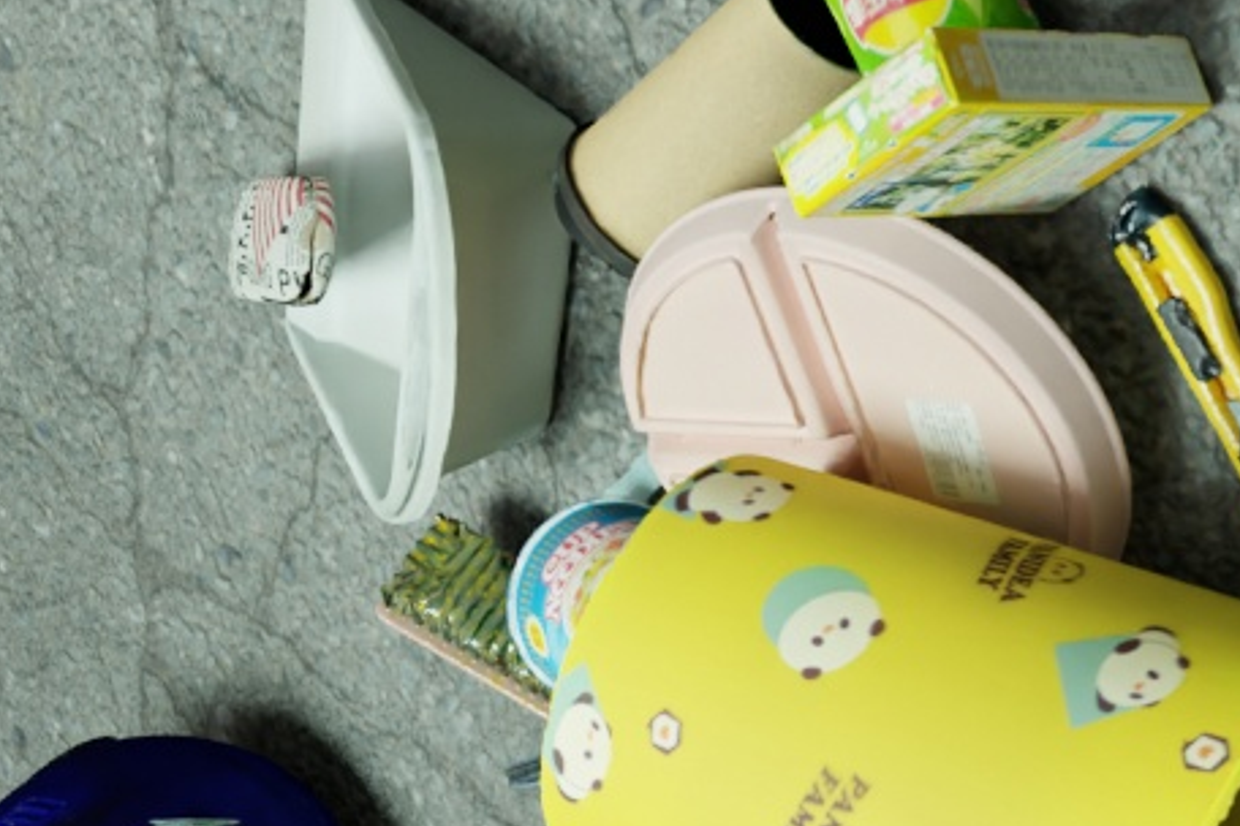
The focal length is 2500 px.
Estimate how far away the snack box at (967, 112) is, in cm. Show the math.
Opposite edges: (807, 120), (1193, 120)
True size ~ 13.8 cm
Size in pixels = 1193 - 807 = 386 px
Depth = focal length * true size / size in pixels = 2500 * 13.8 / 386 = 89.4 cm
